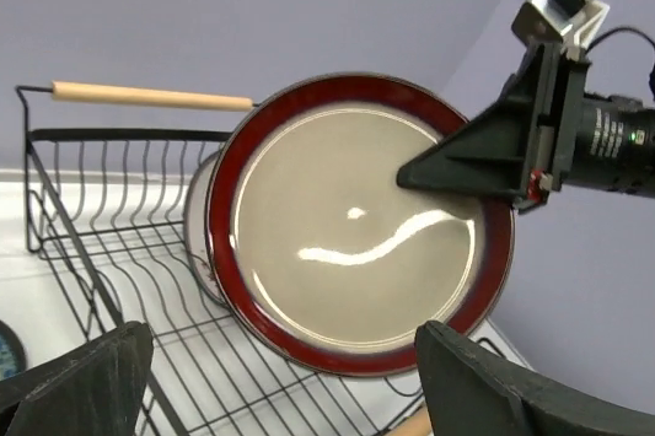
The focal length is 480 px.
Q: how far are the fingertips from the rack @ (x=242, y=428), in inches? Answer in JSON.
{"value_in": 15.7}

